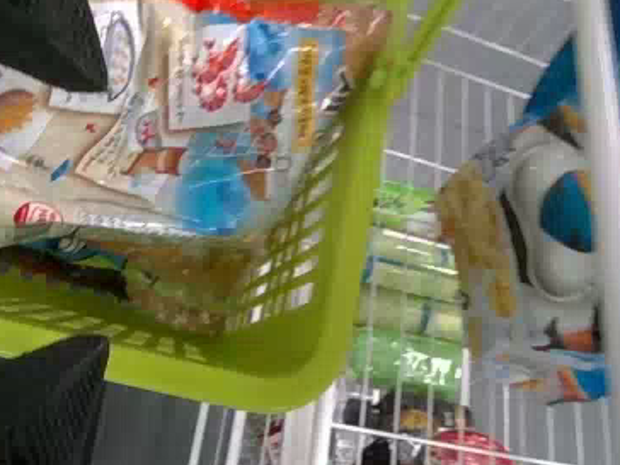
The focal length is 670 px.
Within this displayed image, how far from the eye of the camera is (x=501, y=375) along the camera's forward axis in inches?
18.87

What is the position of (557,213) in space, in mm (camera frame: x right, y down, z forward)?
(158, -12, 419)

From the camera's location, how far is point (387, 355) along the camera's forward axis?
711 millimetres

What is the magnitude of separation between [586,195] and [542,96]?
100 mm

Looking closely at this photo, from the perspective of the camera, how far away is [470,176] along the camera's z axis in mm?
499

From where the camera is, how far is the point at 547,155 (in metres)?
0.438

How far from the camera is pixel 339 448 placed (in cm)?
60.8

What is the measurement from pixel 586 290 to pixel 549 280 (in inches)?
1.06

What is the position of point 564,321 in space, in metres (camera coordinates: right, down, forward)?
(0.157, 0.055, 0.407)

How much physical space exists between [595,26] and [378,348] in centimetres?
51.4

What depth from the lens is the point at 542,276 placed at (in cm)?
42.2

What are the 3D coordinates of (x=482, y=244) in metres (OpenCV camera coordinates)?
(0.124, 0.008, 0.474)

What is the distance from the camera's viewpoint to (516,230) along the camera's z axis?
1.457 ft

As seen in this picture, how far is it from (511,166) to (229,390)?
296mm

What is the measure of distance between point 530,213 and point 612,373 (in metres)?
0.268

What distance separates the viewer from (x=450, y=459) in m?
0.521

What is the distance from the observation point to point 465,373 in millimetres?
735
